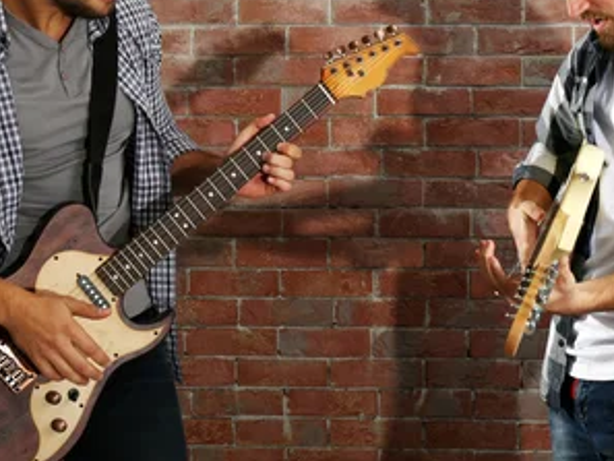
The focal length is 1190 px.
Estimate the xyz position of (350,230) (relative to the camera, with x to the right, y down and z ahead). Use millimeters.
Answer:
(125, 0, 3426)

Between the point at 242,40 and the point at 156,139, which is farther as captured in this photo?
the point at 242,40

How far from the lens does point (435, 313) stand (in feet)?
11.2

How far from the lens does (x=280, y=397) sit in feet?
11.5

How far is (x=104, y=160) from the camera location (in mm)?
2582

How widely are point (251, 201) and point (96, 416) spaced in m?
1.06

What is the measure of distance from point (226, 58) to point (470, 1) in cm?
71

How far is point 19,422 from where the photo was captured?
8.07ft

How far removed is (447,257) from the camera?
3.40 metres

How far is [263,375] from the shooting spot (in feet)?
11.5

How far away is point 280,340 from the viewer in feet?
11.4

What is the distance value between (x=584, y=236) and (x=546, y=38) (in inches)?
41.8

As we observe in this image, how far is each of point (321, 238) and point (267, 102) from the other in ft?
1.38

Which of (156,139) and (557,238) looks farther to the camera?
(156,139)

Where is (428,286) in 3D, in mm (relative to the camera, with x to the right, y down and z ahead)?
(349, 159, 3417)

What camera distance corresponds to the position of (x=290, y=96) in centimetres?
338

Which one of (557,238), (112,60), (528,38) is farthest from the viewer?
(528,38)

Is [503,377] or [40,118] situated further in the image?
[503,377]

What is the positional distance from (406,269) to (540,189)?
860 millimetres

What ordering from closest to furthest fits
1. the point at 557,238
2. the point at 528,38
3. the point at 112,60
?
1. the point at 557,238
2. the point at 112,60
3. the point at 528,38

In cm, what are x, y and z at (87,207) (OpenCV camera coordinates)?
(-45, -5, 250)

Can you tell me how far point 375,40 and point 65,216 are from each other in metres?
0.81

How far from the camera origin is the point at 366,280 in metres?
3.44
